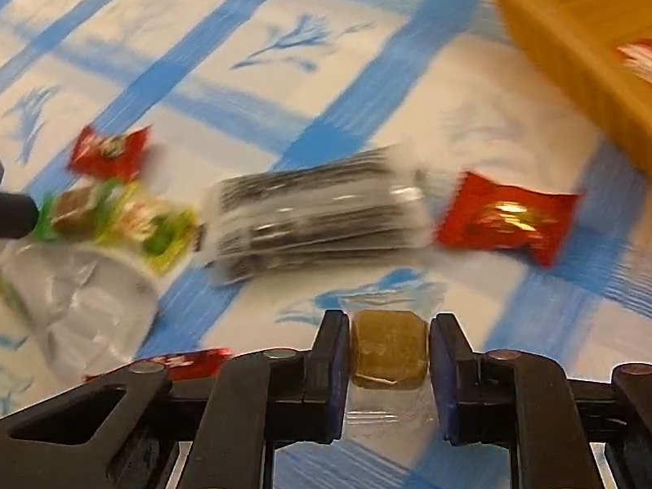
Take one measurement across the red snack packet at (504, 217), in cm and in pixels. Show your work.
Physical size ≈ 4.4 cm
Edge pixels: (449, 206), (567, 231)
Apparent size = √((567 − 449)² + (231 − 206)²) = 121 px
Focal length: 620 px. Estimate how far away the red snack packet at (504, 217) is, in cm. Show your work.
Distance from the camera = focal length × physical size / apparent size = 620 × 4.4 / 121 = 22.5 cm
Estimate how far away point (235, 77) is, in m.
0.30
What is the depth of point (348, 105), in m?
0.28
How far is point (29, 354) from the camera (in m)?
0.21
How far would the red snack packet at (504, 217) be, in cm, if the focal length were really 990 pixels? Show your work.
Distance from the camera = focal length × physical size / apparent size = 990 × 4.4 / 121 = 36.0 cm
